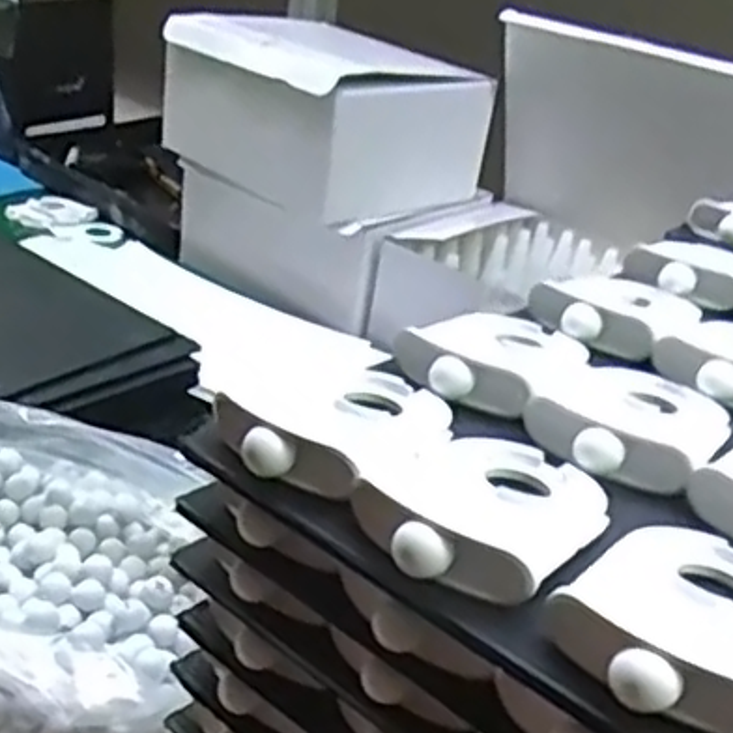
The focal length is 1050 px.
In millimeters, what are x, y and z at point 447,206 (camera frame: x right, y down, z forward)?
(73, -145, 982)

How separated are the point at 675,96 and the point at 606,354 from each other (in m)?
0.443

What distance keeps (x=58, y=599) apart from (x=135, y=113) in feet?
3.183

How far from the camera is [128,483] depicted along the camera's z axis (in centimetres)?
60.1

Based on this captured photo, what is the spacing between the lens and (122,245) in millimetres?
1098

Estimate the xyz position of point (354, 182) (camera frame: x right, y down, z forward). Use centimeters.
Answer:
(-1.1, -15.1, 88.1)

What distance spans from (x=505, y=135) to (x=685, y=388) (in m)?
0.613

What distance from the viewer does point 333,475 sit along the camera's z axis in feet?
1.009

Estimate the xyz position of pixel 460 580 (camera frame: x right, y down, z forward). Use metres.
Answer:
(0.025, 0.057, 0.279)

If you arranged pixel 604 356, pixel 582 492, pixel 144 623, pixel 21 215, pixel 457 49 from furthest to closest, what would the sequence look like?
pixel 457 49 > pixel 21 215 > pixel 144 623 > pixel 604 356 > pixel 582 492

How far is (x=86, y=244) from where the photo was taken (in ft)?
3.602

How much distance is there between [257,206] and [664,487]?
72.7 centimetres

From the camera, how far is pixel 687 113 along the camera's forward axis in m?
0.814

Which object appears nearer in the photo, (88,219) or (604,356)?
(604,356)

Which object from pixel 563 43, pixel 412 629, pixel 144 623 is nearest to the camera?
pixel 412 629

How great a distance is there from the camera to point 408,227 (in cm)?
94.1

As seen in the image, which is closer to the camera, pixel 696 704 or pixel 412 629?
pixel 696 704

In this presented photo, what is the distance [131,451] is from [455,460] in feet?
0.954

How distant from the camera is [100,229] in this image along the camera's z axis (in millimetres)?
1118

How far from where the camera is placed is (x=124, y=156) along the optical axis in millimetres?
1382

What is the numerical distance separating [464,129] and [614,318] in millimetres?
543

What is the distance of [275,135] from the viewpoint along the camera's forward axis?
924 mm

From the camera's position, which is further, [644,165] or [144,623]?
[644,165]
